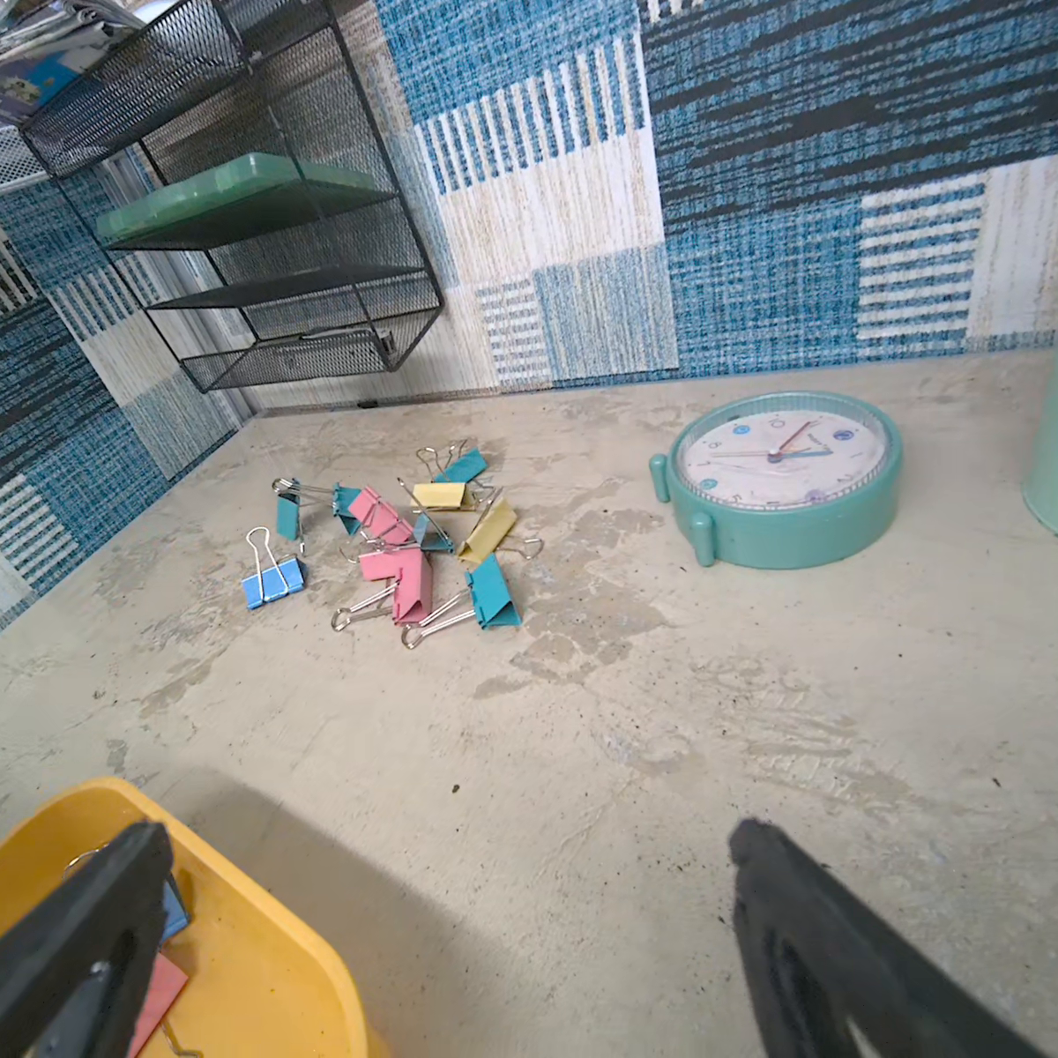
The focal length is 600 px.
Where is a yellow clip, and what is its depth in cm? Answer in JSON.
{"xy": [496, 523], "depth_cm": 45.6}
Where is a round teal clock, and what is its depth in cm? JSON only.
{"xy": [778, 475], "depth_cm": 35.4}
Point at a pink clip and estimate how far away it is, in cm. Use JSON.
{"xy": [373, 512], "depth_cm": 48.2}
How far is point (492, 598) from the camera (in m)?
0.388
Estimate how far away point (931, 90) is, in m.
0.395
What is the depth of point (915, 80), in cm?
39.7
